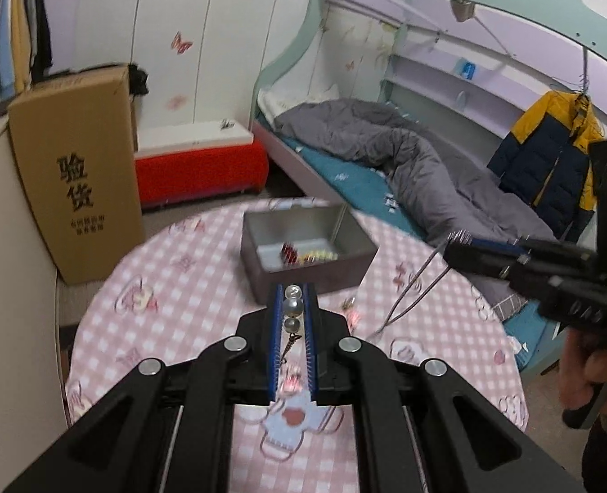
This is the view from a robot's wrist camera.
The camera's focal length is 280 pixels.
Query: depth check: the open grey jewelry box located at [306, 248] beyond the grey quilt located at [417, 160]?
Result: No
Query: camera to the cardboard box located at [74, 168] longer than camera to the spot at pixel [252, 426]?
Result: Yes
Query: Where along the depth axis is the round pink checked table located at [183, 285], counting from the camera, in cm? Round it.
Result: 30 centimetres
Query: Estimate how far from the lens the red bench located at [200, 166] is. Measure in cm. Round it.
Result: 131 centimetres
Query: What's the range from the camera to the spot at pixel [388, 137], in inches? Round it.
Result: 46 inches
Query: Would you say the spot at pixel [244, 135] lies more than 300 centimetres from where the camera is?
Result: No
